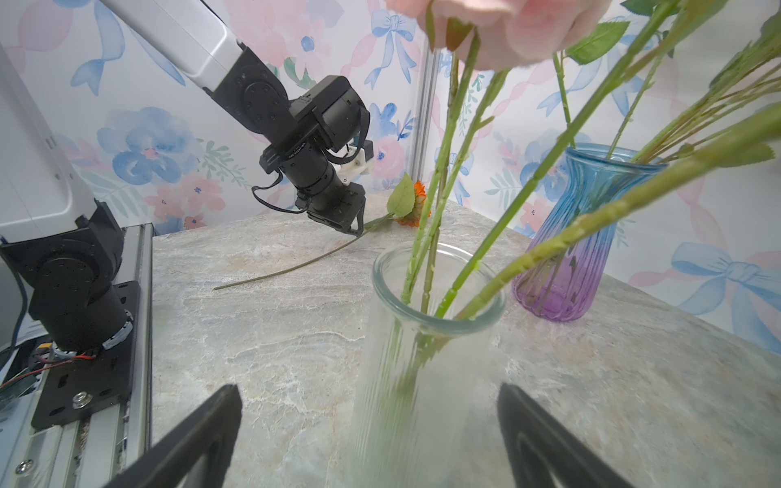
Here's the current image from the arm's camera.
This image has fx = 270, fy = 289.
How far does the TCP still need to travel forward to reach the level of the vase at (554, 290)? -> 25.8 centimetres
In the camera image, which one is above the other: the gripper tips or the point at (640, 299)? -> the point at (640, 299)
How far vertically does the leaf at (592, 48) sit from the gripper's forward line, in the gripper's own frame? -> up by 13.0 centimetres
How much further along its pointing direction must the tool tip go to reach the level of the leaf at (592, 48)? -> 27.9 centimetres
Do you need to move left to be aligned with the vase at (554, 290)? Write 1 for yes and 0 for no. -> 0
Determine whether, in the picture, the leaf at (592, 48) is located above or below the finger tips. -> above
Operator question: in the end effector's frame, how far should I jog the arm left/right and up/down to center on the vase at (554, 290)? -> right by 27.0 centimetres, then down by 14.6 centimetres
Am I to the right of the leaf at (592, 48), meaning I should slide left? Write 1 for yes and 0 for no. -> 0
